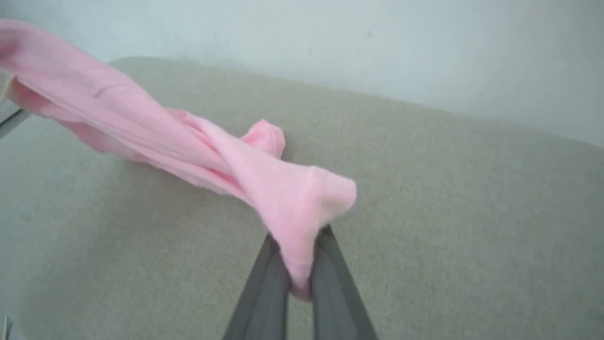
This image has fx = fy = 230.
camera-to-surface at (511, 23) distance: 33.6 centimetres.
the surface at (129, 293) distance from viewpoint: 23.1 centimetres.
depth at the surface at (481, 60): 39.3 centimetres.
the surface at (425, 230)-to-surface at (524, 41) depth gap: 10.5 centimetres.
